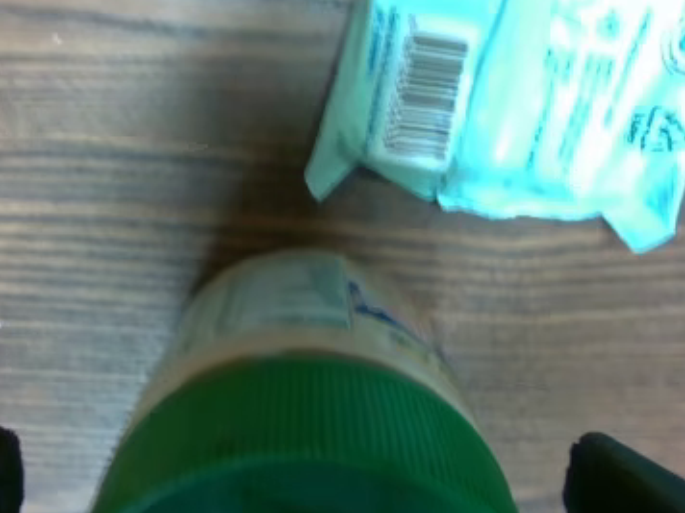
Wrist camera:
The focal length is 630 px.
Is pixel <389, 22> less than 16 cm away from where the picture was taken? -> Yes.
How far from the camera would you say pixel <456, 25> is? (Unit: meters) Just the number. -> 0.121
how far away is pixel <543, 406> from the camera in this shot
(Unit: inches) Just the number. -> 6.6
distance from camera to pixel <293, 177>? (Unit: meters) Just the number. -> 0.146
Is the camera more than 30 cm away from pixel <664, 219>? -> No.
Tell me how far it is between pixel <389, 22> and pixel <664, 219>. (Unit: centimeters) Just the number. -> 7.4
